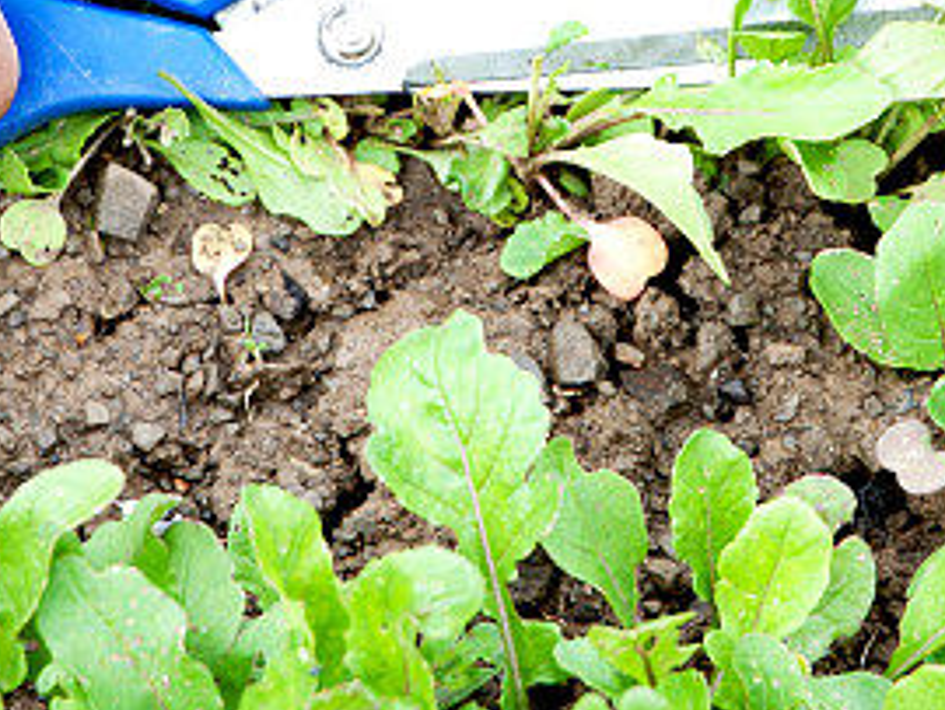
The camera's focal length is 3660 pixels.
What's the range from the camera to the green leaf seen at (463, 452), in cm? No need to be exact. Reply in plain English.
Seen from the camera, the green leaf seen at (463, 452) lies at a depth of 53 cm.

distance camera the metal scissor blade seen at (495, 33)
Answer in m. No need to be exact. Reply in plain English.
From where the picture was taken, the metal scissor blade seen at (495, 33) is about 0.60 m away.

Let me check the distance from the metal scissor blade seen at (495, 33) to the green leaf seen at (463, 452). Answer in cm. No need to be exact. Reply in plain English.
From the metal scissor blade seen at (495, 33) to the green leaf seen at (463, 452) it is 9 cm.

